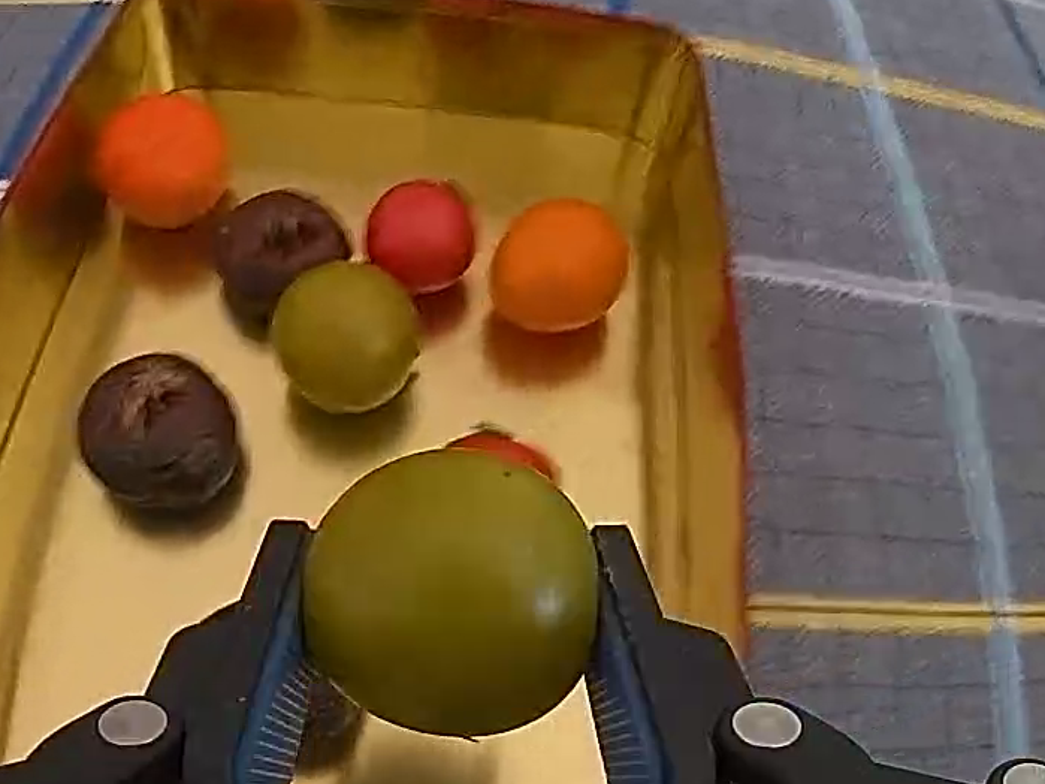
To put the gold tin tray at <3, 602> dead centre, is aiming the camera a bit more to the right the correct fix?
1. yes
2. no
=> 2.
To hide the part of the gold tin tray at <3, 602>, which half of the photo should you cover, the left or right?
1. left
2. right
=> 1.
